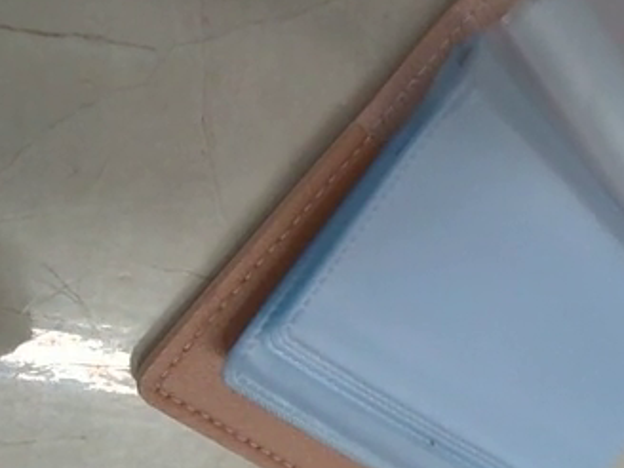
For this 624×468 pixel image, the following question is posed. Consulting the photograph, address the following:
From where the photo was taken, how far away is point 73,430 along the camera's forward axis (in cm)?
12.8

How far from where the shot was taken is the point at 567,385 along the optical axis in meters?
0.152

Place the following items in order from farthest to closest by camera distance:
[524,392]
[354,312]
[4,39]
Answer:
[524,392]
[354,312]
[4,39]

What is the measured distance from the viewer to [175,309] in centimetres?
12.8

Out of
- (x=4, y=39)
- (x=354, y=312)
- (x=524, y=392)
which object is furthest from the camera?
(x=524, y=392)

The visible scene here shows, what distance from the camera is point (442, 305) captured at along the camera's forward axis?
134 millimetres

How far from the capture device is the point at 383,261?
128 mm

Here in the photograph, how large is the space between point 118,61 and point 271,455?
7.8 cm

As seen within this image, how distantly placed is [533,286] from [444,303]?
0.020 metres

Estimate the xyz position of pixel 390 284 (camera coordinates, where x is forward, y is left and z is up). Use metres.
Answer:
(0.129, -0.014, -0.009)

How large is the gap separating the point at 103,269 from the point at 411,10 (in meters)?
0.066

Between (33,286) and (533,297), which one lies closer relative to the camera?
(33,286)

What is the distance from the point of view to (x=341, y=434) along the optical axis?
0.132 metres

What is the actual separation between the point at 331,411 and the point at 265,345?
0.060 feet

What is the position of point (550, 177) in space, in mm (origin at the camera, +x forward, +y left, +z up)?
(136, -45, 10)

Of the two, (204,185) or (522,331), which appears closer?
(204,185)

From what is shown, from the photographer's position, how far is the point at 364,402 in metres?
0.133

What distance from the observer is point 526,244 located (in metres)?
0.138

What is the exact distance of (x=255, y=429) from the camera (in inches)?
5.59

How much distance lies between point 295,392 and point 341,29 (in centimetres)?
6.1

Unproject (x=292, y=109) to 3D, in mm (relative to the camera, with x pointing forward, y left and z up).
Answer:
(124, 3, 20)

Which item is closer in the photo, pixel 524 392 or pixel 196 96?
pixel 196 96

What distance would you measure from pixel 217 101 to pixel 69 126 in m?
0.022
